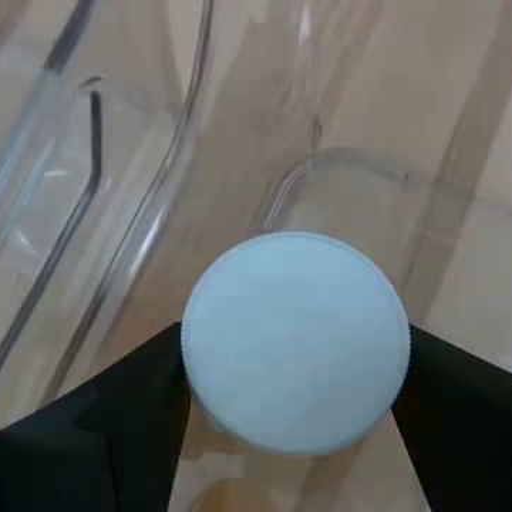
What's the minimum gripper opening that fits around the white cap near (296,336), in centimeters? A rough figure will do.
4cm

Report the depth value at the white cap near (296,336). Measure in centimeters. A rough figure will do.
9cm

